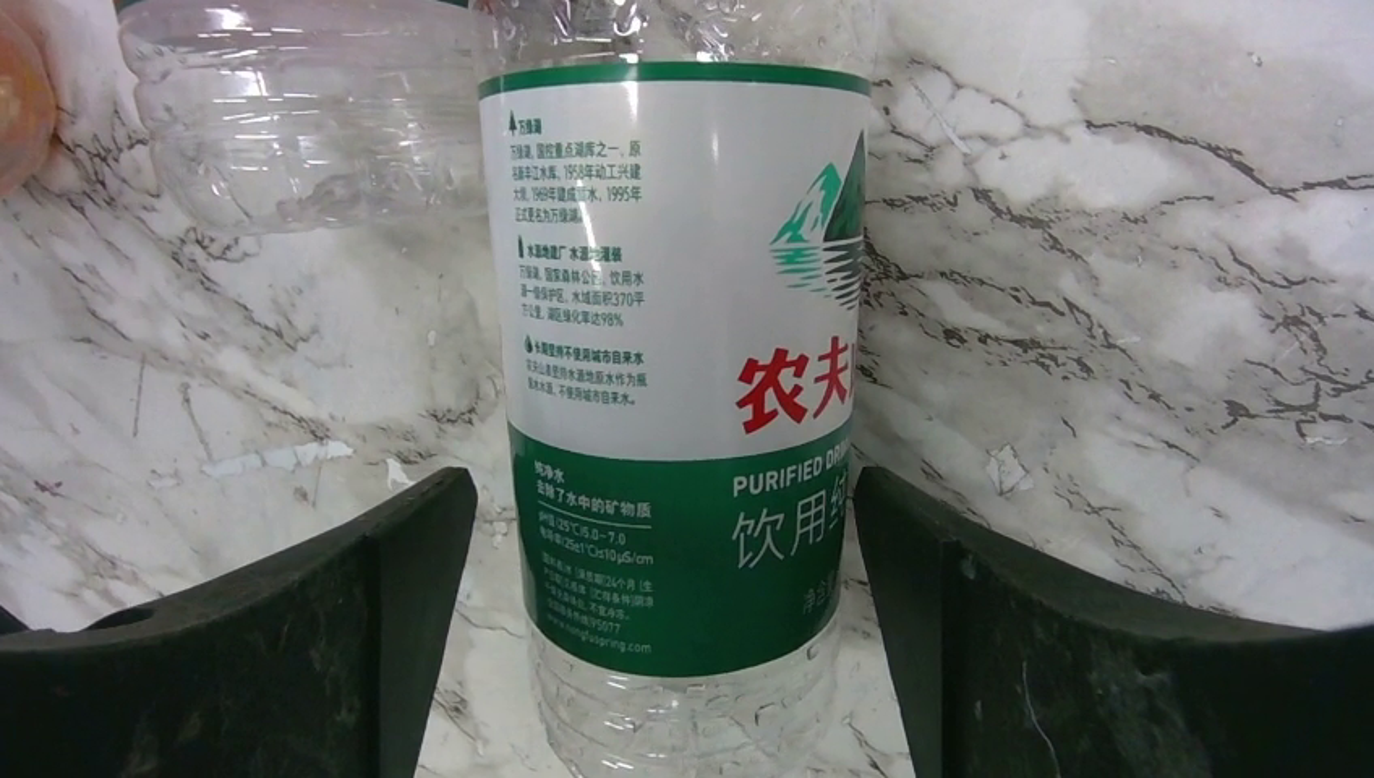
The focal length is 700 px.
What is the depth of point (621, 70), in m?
0.089
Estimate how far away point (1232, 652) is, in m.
0.046
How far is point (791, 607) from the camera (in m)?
0.117
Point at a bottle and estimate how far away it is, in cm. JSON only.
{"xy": [674, 109], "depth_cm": 9.0}
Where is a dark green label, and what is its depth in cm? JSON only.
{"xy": [679, 550], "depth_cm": 10.8}
